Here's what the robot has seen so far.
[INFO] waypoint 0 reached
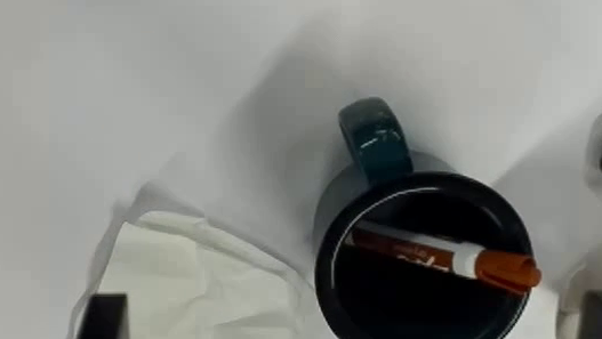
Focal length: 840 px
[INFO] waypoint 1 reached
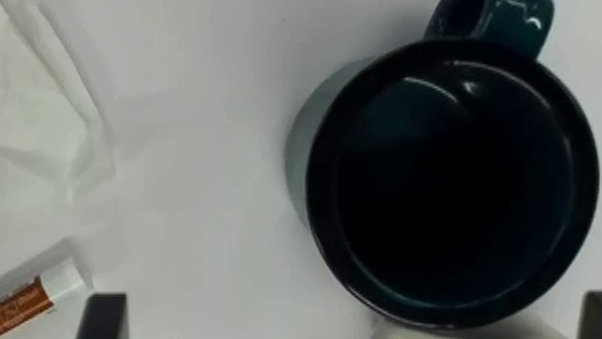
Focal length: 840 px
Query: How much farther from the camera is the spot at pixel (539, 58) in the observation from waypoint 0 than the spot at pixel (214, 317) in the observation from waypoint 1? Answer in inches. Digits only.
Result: 3.8
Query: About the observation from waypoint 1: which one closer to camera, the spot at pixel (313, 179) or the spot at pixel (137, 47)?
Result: spot at pixel (313, 179)
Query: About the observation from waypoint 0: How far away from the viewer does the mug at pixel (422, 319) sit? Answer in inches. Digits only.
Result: 17.5
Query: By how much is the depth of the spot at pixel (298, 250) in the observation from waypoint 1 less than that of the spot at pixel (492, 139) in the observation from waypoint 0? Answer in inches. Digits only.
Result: 4.1
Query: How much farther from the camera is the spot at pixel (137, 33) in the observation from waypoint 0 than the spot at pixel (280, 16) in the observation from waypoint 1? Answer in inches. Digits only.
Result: 3.7
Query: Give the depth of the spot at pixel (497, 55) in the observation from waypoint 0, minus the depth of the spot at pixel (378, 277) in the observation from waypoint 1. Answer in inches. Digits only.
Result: 7.0
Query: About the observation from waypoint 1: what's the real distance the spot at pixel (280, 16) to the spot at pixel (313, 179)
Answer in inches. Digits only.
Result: 4.3
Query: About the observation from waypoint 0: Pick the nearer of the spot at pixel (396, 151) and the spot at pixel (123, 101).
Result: spot at pixel (396, 151)
